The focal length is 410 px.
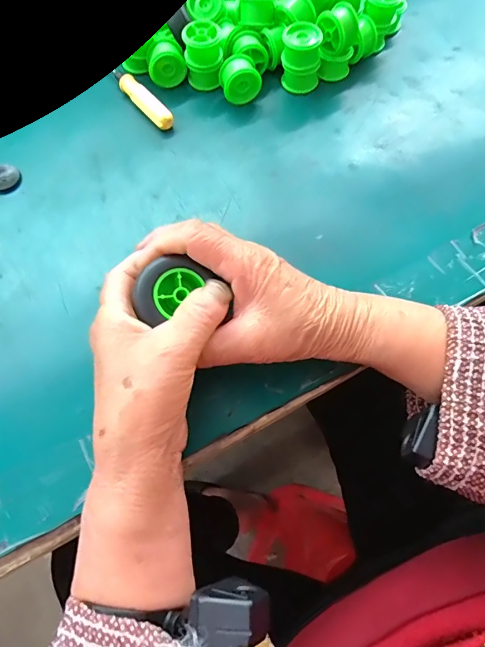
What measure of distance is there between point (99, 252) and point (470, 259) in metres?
0.276

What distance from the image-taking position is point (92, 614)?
0.181 meters

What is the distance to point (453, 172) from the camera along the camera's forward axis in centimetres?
33.6

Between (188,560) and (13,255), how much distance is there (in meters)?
0.249

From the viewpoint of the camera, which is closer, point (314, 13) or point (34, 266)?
point (34, 266)

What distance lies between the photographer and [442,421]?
21.9 cm

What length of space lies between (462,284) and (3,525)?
1.088ft

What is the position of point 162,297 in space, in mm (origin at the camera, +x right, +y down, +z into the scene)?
(-44, -14, 223)

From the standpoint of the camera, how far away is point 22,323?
287 millimetres

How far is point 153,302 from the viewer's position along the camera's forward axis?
0.222m

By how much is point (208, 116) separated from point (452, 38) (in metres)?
0.254

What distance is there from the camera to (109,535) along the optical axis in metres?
0.190

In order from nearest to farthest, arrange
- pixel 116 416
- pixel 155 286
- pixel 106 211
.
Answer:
1. pixel 116 416
2. pixel 155 286
3. pixel 106 211

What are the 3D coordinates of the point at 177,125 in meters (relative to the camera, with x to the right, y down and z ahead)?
(-0.059, -0.178, 0.369)

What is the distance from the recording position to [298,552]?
509mm

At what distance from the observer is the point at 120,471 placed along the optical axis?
191mm

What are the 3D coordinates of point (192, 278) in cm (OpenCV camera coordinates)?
(-2.8, -2.6, 23.0)

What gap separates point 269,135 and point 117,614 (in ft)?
1.149

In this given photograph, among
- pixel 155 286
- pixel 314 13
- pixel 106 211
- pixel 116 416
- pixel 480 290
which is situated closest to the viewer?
pixel 116 416

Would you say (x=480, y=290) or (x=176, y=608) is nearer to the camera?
(x=176, y=608)

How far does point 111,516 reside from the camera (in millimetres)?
191

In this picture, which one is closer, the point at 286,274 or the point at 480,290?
the point at 286,274

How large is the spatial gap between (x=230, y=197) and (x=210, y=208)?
19 millimetres
